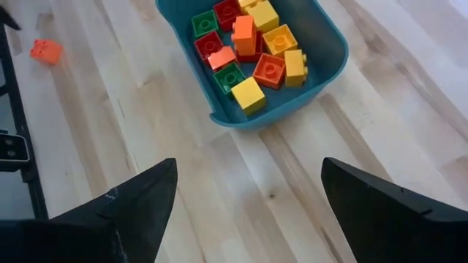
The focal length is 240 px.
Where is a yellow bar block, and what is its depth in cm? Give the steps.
Position in the image: (247, 93)
Edges: (241, 83), (258, 109)
Apparent span = sqrt((258 - 241)**2 + (109 - 83)**2) = 31 px
Physical span ~ 3.7 cm
Depth = focal length * physical span / apparent span = 240 * 3.7 / 31 = 28.6 cm
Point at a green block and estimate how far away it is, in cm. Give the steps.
Position in the image: (203, 21)
Edges: (193, 28), (216, 19)
Apparent span = sqrt((216 - 193)**2 + (28 - 19)**2) = 25 px
Physical span ~ 3.3 cm
Depth = focal length * physical span / apparent span = 240 * 3.3 / 25 = 31.7 cm
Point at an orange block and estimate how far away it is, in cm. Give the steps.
Position in the image: (243, 36)
Edges: (243, 16), (243, 55)
Apparent span = 55 - 16 = 39 px
Physical span ~ 4.3 cm
Depth = focal length * physical span / apparent span = 240 * 4.3 / 39 = 26.5 cm
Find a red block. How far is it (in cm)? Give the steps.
Position in the image: (270, 69)
Edges: (265, 86), (275, 56)
Apparent span = sqrt((275 - 265)**2 + (86 - 56)**2) = 32 px
Physical span ~ 3.7 cm
Depth = focal length * physical span / apparent span = 240 * 3.7 / 32 = 27.8 cm
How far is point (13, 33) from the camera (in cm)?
42.3
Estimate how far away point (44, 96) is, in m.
0.376
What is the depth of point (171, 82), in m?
0.335
